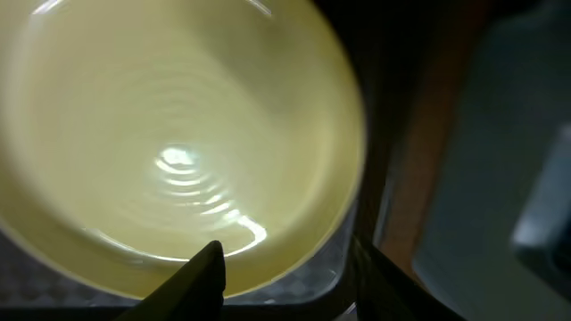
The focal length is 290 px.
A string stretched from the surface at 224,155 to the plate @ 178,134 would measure 2.6cm.
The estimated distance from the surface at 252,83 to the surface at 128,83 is 6.1cm.
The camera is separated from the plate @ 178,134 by 15.4cm.
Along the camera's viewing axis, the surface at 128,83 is 14.3cm out.
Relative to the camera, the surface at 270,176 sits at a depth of 16.8cm.
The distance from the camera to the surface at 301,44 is 14.1cm.
